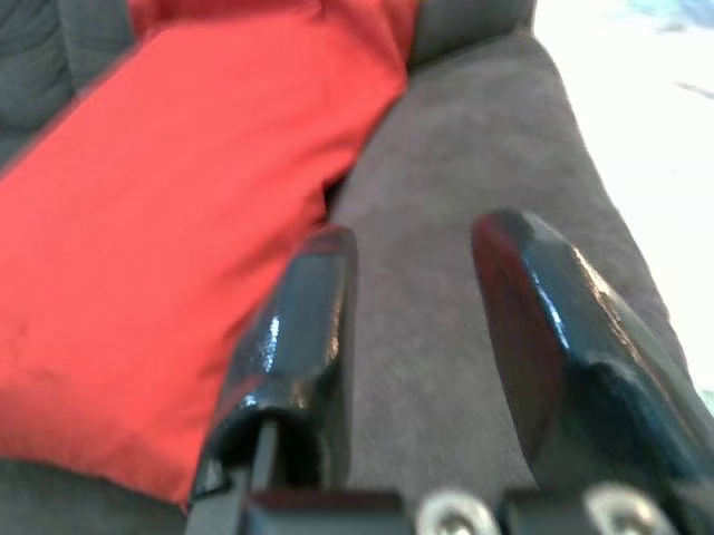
Camera distance of point [238, 69] (centimetres)?
Answer: 50.7
Please report the distance between the lens and point [571, 268]. I need it in centimetres.
Answer: 6.8
I'd like to know the distance between point [288, 101] and point [372, 416]. I need it in centimetres.
Answer: 36.4
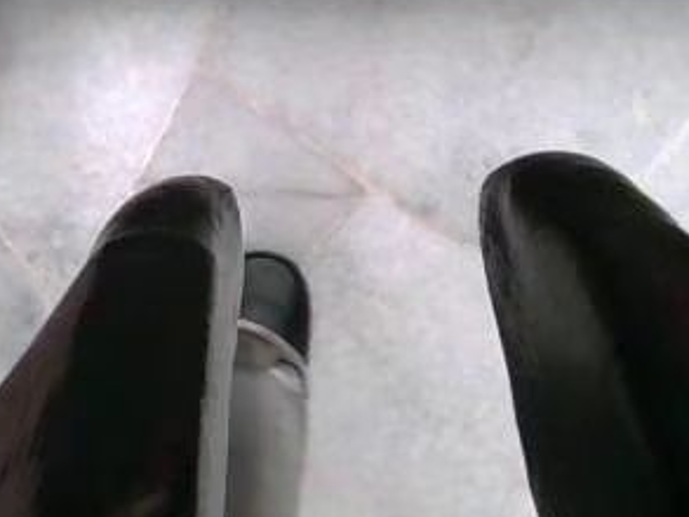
Camera distance of point [255, 177] (centimetres)?
Answer: 63.0
Please report the distance between the lens and point [504, 125]. I need it in centimetres.
Answer: 64.7
I'd like to know the distance between point [379, 327] and point [398, 445]. I need it in centimetres.
Answer: 7.8
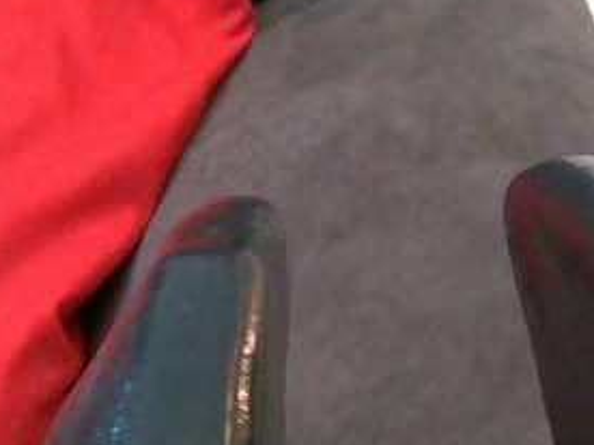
Camera distance of point [59, 1] (centimetres)?
Answer: 45.3
Please report the distance between the lens and point [181, 261]. I need it in centimetres.
Answer: 7.5
I'd like to know the distance between point [181, 261] and point [562, 54]. I need it in centimetres.
Answer: 37.7
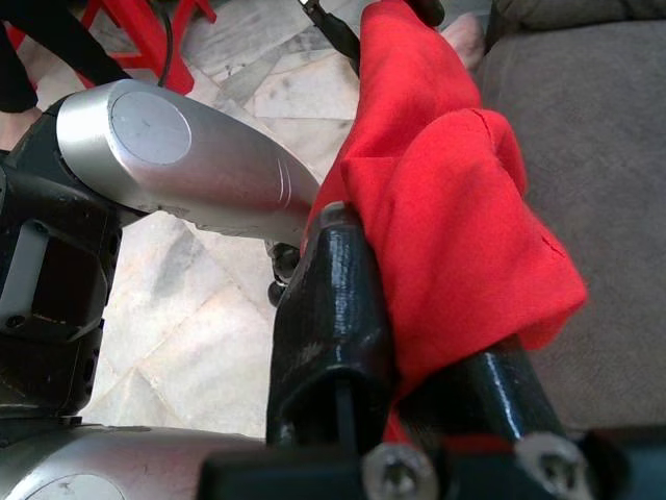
Camera distance of point [44, 424] (centimetres)?
Answer: 21.7
Please report the distance between the lens and point [120, 173]. I need it in centimetres.
Answer: 24.9
I'd like to know the distance between point [640, 330] and point [44, 28]. I need it in centimetres.
Answer: 115.8
